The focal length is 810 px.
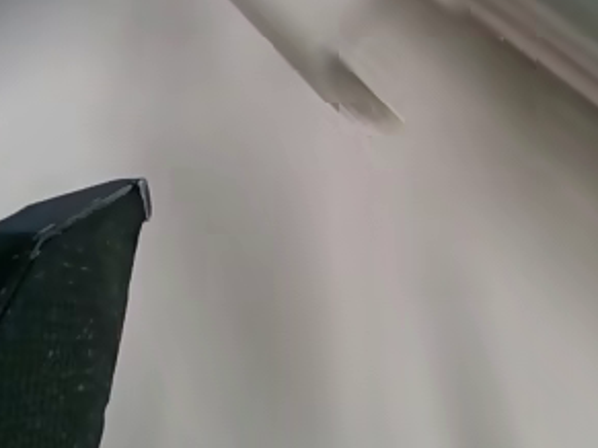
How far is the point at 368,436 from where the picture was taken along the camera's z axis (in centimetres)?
19.1

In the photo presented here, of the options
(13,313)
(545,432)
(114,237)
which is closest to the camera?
(13,313)

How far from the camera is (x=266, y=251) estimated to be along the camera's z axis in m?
0.231

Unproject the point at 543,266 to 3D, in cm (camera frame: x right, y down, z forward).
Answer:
(6.4, 1.1, 21.1)

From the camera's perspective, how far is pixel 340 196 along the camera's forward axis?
0.788ft

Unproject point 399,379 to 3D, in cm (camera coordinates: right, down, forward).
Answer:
(2.4, 3.7, 19.9)

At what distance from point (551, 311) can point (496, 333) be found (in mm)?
15

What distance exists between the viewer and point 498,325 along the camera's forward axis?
0.667 ft

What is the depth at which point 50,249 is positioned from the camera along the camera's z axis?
0.079 m

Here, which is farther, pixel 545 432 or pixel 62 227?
pixel 545 432

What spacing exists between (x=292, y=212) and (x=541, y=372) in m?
0.085

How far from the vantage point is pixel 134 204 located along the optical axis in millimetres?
102

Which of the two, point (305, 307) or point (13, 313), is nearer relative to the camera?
point (13, 313)

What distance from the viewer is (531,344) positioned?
0.199 metres

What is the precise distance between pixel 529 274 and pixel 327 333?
0.179ft

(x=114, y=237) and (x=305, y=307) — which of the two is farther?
(x=305, y=307)

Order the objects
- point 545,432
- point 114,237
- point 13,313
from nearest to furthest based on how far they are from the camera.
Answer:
point 13,313, point 114,237, point 545,432

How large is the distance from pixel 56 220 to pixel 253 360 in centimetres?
13.0

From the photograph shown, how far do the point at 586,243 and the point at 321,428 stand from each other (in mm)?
84

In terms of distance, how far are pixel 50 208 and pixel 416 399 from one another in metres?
0.127

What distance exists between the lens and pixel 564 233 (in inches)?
8.52

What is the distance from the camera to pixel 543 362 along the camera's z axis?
0.195 metres

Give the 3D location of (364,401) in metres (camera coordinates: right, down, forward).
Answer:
(0.016, 0.042, 0.197)
